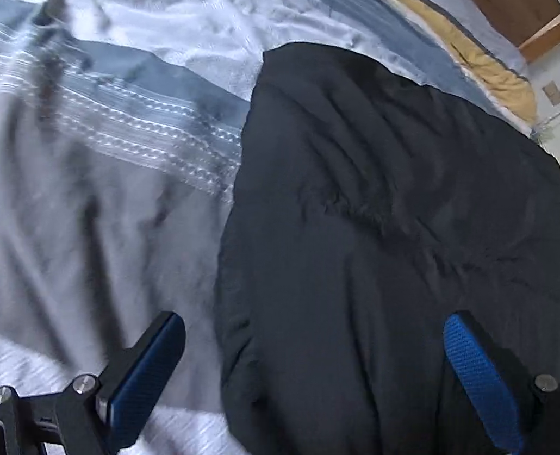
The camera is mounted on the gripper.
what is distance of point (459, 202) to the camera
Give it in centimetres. 20.3 cm
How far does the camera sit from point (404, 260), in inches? 6.4 in
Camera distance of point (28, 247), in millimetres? 160 mm
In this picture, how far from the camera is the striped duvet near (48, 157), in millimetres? 184 mm
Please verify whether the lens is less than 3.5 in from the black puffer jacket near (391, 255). no
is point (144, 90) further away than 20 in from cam no
